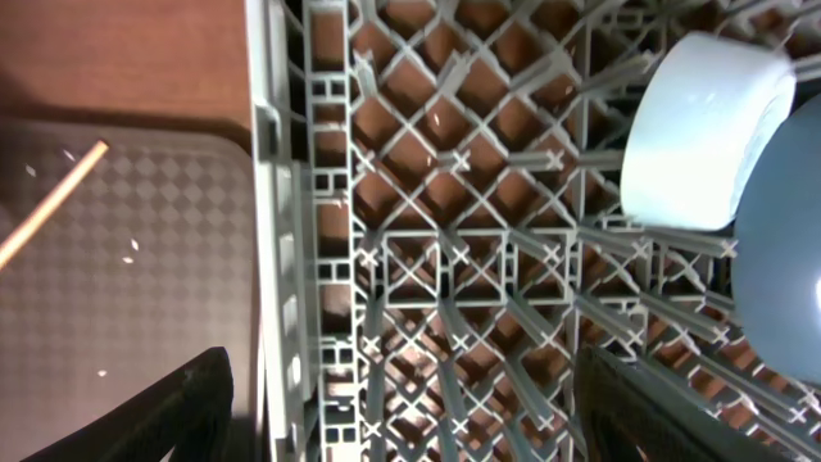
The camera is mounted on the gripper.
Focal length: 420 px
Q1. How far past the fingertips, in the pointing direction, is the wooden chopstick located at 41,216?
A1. 217 mm

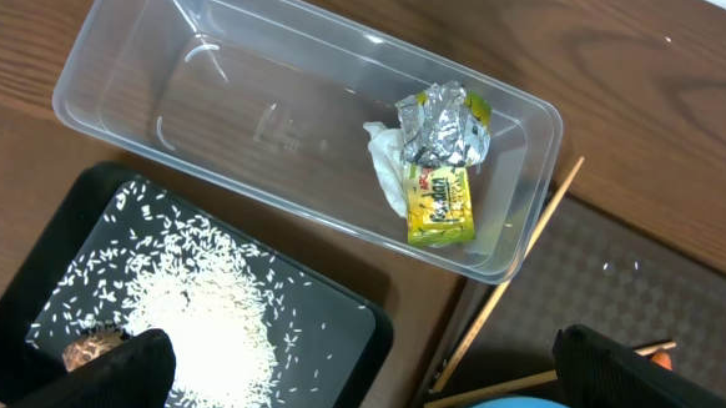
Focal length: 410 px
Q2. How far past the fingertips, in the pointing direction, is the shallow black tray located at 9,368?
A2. 153 mm

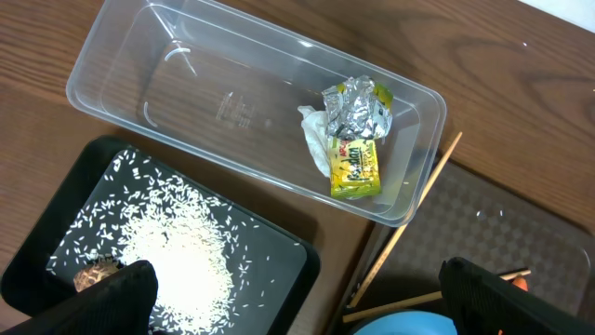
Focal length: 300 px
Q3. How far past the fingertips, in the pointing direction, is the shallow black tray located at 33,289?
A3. 153 mm

